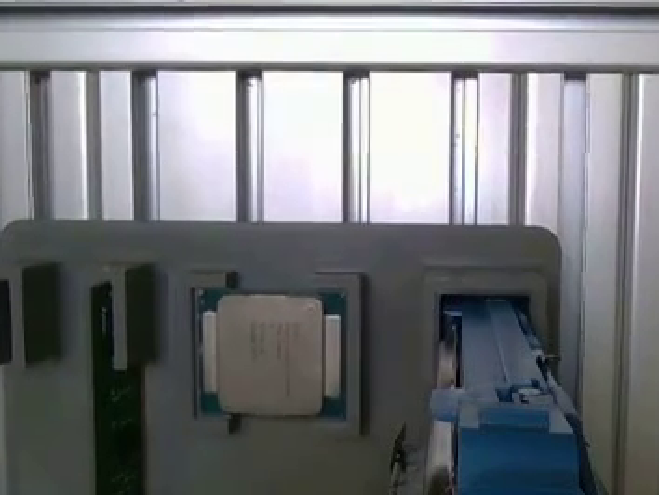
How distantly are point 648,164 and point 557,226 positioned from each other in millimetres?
40

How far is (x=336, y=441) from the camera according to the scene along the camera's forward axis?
0.269 meters

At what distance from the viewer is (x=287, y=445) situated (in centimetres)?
27.3

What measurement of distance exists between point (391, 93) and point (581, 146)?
0.235ft

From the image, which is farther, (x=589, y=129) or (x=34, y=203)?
(x=34, y=203)

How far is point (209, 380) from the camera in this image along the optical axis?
0.867ft

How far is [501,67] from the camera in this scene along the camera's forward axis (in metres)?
0.257

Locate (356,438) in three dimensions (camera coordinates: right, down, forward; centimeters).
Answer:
(1.0, 7.0, 26.8)

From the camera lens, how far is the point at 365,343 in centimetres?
26.4

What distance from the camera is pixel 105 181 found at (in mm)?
286

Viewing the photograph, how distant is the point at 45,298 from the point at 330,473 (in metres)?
0.120

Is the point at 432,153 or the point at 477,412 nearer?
the point at 477,412

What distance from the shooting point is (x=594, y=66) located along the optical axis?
0.251 metres

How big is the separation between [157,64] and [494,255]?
0.142 meters

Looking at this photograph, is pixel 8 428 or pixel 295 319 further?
pixel 8 428

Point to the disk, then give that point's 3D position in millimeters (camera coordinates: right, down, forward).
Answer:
[511, 438], at (28, 29, 109)

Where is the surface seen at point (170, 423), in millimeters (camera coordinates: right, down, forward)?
(-58, 65, 280)

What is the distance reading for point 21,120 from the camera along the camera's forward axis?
290 mm
